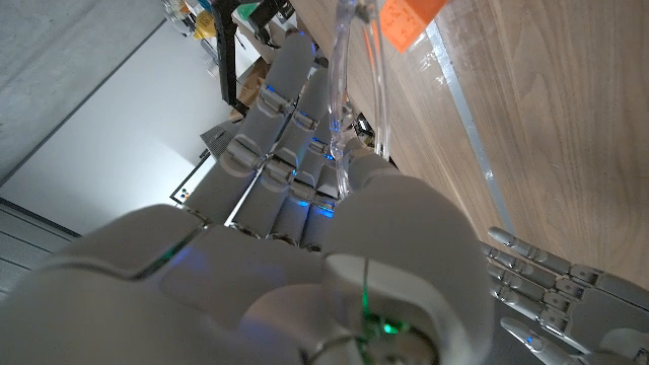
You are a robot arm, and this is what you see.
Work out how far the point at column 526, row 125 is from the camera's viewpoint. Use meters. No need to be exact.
Around 0.31 meters
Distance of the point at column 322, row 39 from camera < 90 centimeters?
Yes
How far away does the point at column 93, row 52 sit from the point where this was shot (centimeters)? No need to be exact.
Around 126 centimeters
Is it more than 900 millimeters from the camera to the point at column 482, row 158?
No
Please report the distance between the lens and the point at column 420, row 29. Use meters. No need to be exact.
Around 0.26 meters
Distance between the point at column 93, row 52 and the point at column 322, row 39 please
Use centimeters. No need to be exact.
Around 155 centimeters
